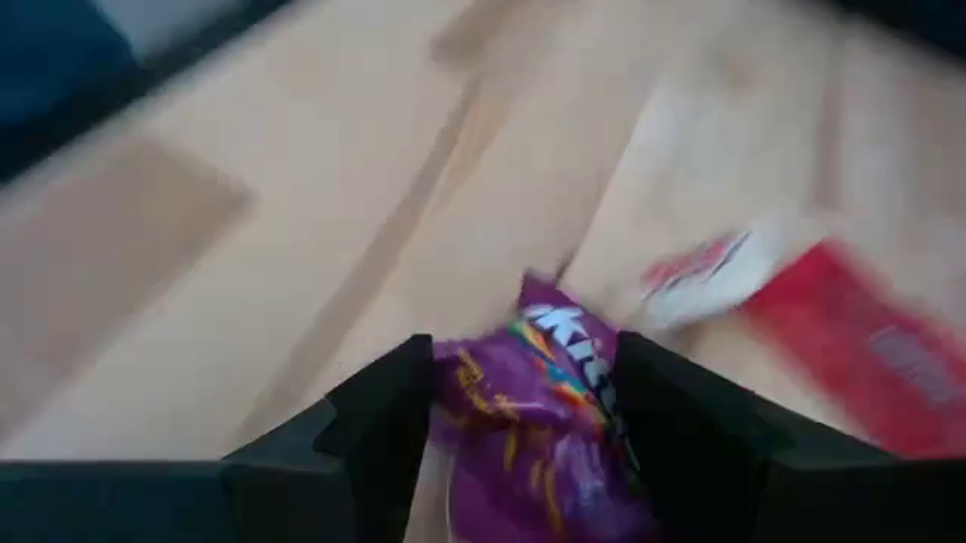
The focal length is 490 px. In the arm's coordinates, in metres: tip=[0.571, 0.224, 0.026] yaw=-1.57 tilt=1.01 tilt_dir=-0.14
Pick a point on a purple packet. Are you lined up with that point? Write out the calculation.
Purple packet: at (547, 395)
Where the gripper would land, going straight down: (527, 355)
Gap right in the image ~ -0.001 m
Gap up in the image ~ -0.015 m
Image right, in the arm's axes = (cos(yaw), sin(yaw)) = (cos(-1.57), sin(-1.57)) = (0.001, -1.000)
Image up, in the arm's axes = (-sin(yaw), cos(yaw)) = (1.000, 0.001)
Move = gap right * image right + gap up * image up = -0.001 * (0.001, -1.000) + (-0.015) * (1.000, 0.001) = (-0.015, 0.001) m
New position = tip + move = (0.571, 0.224) + (-0.015, 0.001) = (0.556, 0.225) m
Length of the move = sqrt((-0.015)**2 + 0.001**2) = 0.015 m
Lined up (within 0.02 m)? 0.015 < 0.02, so yes
